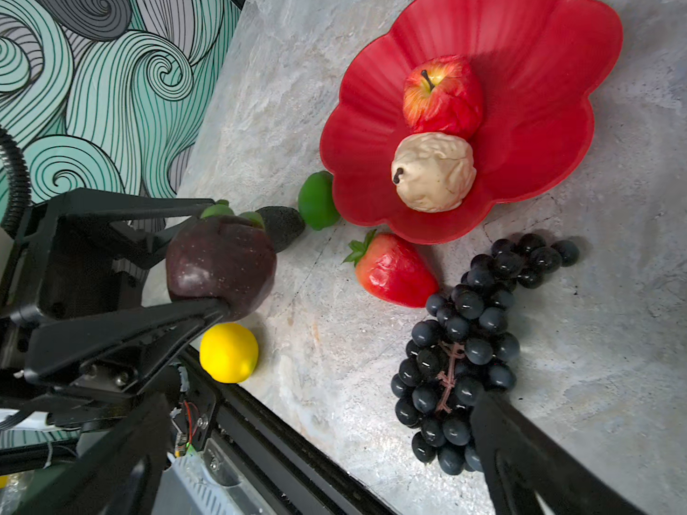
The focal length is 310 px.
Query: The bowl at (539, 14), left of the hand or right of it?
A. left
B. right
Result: B. right
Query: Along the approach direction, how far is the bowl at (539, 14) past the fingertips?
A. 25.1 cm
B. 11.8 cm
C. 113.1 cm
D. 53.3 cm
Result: A. 25.1 cm
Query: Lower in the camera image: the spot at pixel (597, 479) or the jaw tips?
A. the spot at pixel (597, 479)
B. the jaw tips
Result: A. the spot at pixel (597, 479)
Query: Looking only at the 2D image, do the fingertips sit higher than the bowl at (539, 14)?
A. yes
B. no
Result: B. no
